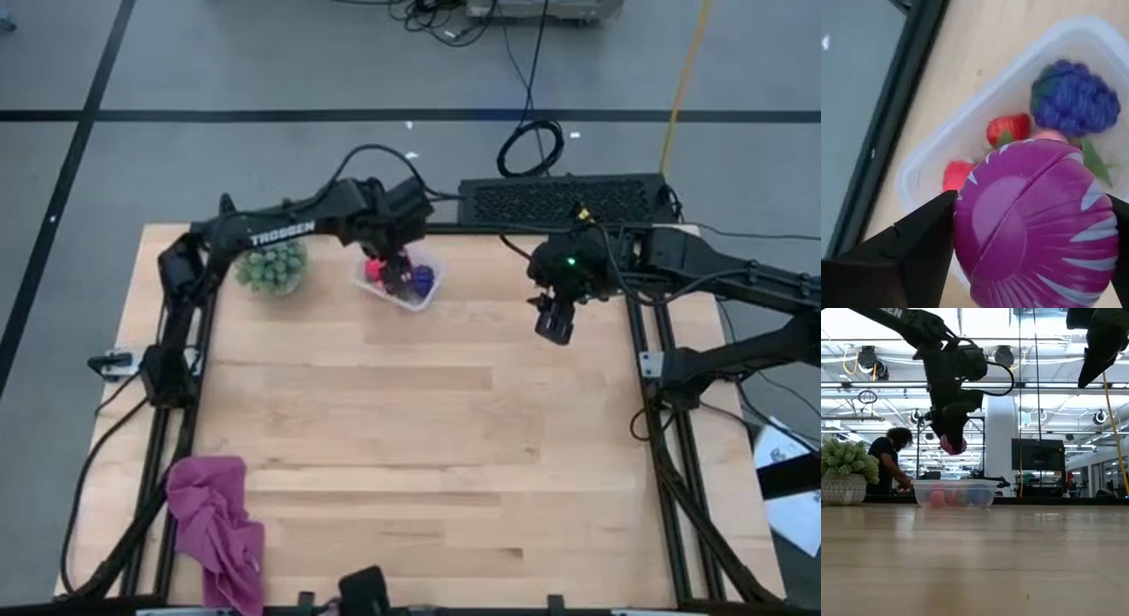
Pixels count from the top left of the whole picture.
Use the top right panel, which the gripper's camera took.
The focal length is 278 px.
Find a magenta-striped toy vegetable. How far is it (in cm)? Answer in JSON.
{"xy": [1034, 224], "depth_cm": 7.5}
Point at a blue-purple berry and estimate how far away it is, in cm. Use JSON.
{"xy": [1075, 97], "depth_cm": 16.6}
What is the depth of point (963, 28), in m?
0.221
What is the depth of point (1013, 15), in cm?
21.3
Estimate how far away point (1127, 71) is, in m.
0.161
